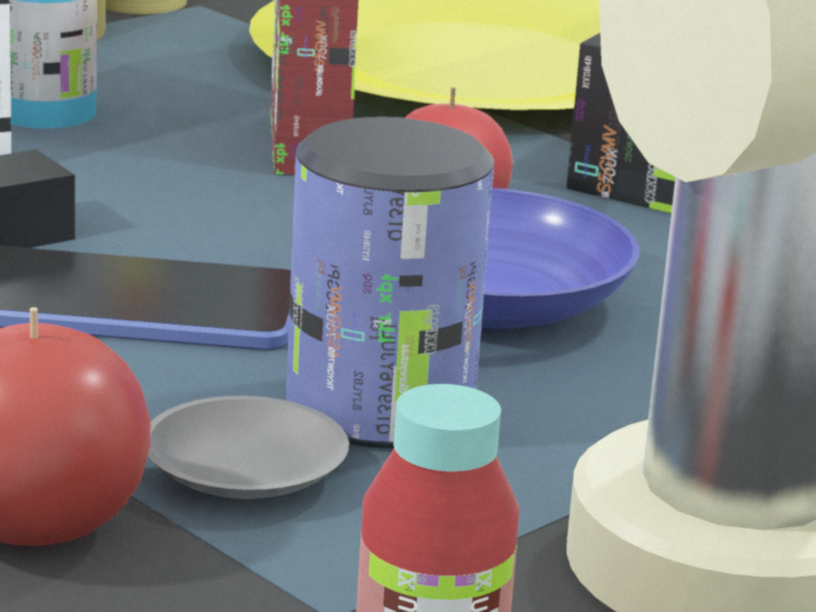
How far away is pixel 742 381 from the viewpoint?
69.8 cm

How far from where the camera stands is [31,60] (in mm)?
1132

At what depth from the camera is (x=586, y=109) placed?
1088mm

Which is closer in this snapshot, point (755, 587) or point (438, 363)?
point (755, 587)

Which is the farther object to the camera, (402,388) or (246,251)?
(246,251)

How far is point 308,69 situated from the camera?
1.08 metres

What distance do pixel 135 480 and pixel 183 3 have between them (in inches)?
26.85

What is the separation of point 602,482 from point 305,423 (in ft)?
0.44

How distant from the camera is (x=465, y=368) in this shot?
2.731ft

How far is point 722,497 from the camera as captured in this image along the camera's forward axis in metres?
0.71

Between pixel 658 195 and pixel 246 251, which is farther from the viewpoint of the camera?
pixel 658 195

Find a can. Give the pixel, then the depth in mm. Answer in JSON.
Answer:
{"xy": [385, 268], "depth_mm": 798}

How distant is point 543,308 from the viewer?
907 mm

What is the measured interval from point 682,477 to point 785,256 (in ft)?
0.28

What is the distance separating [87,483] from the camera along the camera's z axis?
0.72 meters

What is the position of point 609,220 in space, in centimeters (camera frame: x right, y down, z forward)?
(9.1, -3.8, 98.6)

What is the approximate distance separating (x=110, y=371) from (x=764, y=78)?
0.24m

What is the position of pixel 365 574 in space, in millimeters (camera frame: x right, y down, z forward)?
(-12, 78, 640)
